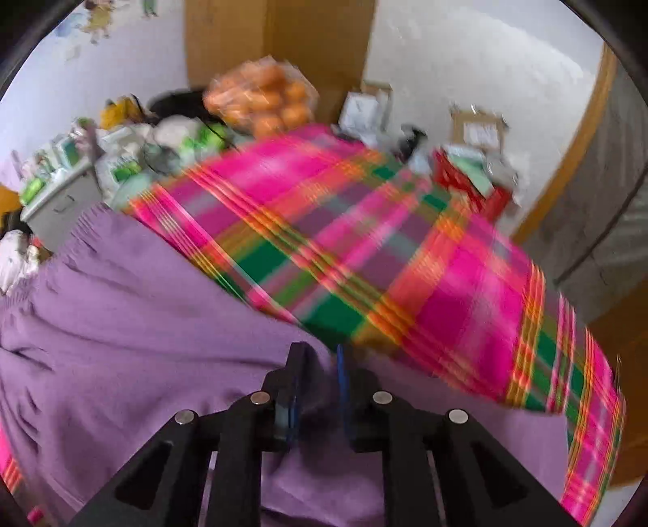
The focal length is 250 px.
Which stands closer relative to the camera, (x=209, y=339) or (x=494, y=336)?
(x=209, y=339)

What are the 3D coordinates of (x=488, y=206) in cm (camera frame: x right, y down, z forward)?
(54.3, -25.4, 65.1)

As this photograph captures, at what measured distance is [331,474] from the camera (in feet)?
0.320

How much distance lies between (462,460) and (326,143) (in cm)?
36.7

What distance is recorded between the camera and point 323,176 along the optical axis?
0.262m

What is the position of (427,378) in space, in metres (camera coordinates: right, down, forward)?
(0.062, 0.055, 0.130)

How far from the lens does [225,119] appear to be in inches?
19.38

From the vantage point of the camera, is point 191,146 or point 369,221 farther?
point 191,146

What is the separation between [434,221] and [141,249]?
0.926ft

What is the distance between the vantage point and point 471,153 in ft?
2.082

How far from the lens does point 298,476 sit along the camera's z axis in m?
0.097

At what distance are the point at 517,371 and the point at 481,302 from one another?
2.84 inches

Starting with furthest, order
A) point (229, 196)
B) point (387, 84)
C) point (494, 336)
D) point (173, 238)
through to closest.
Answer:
point (387, 84), point (229, 196), point (173, 238), point (494, 336)

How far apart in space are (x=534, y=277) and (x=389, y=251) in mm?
199

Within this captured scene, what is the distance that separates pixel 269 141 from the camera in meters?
0.308

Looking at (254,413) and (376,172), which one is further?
(376,172)

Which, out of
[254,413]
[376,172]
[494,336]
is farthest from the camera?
[376,172]

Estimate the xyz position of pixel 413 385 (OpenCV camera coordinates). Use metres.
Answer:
(0.052, 0.056, 0.125)

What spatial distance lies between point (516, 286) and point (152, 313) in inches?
12.83

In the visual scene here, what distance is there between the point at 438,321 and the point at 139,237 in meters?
0.259

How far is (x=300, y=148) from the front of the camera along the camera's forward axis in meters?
0.298

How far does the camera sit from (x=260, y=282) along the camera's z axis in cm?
17.9

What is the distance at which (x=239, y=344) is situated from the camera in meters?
0.134
